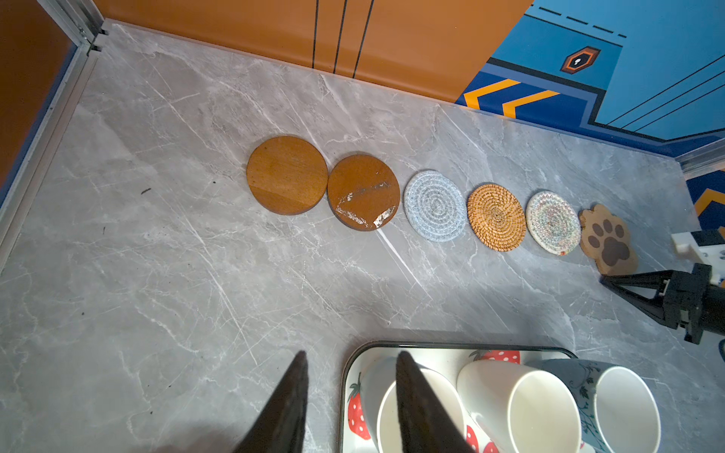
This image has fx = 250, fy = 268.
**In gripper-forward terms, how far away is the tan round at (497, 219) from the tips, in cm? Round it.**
About 31 centimeters

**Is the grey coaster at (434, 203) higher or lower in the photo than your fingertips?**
Higher

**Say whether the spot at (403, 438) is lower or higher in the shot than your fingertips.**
Lower

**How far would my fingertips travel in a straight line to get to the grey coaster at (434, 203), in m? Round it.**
About 0.33 meters

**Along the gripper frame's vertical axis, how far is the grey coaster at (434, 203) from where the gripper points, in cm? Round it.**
Down: 6 centimeters

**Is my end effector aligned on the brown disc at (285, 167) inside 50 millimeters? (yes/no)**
No

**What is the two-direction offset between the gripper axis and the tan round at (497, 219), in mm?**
Right: 238 millimeters, then down: 94 millimeters

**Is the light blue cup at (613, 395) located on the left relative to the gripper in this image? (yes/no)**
No

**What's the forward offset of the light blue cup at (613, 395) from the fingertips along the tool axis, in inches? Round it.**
About 4 inches

